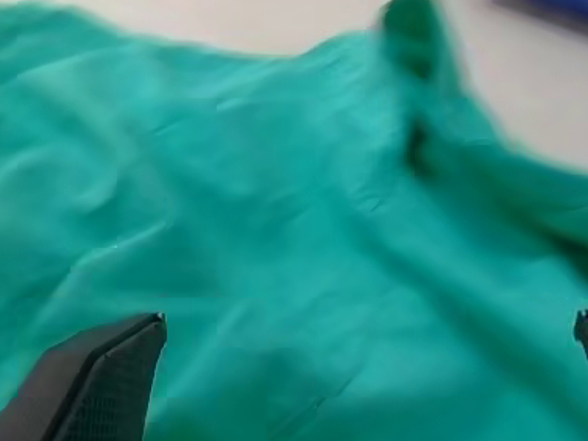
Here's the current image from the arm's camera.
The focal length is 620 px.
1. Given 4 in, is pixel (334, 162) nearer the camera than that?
No
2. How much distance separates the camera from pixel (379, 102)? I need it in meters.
Somewhere near 0.268 m.
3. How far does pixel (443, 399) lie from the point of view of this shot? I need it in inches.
Maybe 6.1 in.
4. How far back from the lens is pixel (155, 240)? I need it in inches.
The depth is 7.5 in.
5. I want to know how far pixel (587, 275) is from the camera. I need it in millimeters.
It's 208 mm away.
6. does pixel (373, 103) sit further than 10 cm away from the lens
Yes
